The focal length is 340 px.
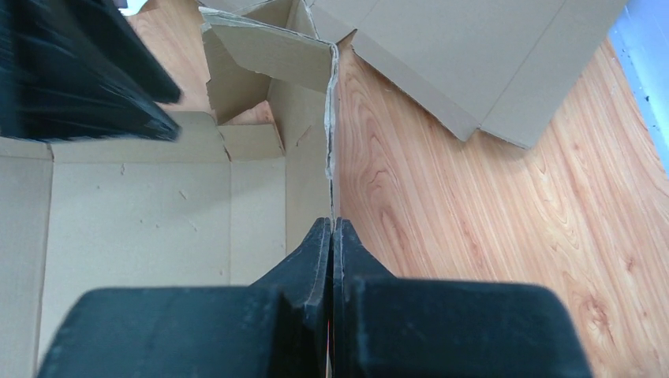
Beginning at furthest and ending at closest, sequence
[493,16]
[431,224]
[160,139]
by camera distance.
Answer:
[493,16] > [431,224] > [160,139]

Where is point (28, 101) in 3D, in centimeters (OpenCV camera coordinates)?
(-14.8, -4.2, 16.3)

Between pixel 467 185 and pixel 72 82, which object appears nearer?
pixel 72 82

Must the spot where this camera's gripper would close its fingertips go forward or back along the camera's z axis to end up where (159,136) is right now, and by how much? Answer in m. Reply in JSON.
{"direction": "forward", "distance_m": 0.067}

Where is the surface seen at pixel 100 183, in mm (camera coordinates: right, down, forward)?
(-240, -4, 350)

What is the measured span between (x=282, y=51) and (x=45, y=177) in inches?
13.44

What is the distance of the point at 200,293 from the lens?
34 millimetres

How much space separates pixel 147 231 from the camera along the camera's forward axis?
0.349m

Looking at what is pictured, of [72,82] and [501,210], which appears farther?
[501,210]

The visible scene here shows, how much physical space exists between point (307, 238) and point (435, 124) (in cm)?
31.3

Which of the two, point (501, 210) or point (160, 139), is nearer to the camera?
point (160, 139)

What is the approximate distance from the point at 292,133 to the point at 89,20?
16.1cm

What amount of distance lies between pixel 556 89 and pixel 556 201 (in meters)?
0.129

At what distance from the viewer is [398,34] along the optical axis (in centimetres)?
39.2

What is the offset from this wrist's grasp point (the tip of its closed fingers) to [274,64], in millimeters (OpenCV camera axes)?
(-21, -76, 11)

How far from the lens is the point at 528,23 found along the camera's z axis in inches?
16.06

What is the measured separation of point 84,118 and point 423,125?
316mm

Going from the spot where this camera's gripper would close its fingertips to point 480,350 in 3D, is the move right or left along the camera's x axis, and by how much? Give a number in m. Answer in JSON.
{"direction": "right", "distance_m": 0.019}

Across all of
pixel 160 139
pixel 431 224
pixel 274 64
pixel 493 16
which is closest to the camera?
pixel 274 64

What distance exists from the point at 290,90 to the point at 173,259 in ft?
0.699

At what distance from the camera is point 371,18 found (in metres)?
0.391

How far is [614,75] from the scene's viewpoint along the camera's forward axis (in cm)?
41.4

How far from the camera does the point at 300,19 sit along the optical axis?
0.607 feet

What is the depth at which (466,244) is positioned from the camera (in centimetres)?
37.6

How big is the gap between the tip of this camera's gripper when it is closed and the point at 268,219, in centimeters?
22.0

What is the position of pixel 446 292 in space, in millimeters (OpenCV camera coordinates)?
(12, 11, 34)

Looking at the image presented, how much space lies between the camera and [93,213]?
0.346 metres
